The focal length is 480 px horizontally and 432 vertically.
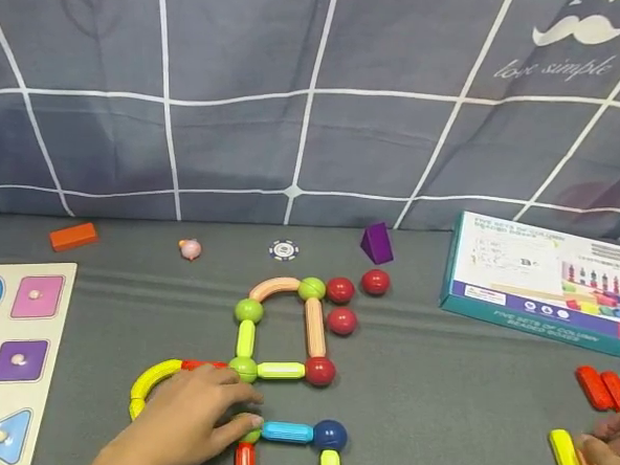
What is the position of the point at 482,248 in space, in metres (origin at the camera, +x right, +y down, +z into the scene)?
(0.219, 0.025, 0.663)

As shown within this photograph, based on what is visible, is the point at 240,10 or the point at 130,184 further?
the point at 130,184

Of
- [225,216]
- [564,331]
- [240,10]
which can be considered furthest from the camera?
[225,216]

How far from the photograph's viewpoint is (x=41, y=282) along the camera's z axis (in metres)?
0.581

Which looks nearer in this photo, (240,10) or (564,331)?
(240,10)

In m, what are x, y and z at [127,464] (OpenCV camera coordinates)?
(-0.144, 0.206, 0.356)

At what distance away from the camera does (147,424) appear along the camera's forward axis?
381mm

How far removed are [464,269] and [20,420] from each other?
550mm

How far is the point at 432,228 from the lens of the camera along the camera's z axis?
74.1 centimetres

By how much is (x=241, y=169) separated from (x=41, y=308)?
31.9 cm

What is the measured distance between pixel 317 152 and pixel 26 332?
42.8 centimetres

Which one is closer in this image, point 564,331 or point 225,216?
point 564,331

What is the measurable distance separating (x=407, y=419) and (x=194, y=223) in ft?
1.310

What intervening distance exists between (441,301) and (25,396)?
0.507m

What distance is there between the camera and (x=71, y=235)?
0.640m

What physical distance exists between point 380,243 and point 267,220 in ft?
0.539

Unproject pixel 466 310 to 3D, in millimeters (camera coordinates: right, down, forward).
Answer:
(190, 108, 623)

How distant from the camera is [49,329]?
1.751 feet

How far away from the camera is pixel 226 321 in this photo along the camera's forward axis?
0.574 metres

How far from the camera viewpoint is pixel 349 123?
57.9 cm

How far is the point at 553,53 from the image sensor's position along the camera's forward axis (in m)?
0.530

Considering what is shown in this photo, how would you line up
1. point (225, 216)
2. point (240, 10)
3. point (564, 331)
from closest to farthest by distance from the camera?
point (240, 10)
point (564, 331)
point (225, 216)

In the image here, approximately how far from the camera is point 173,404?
40.0cm
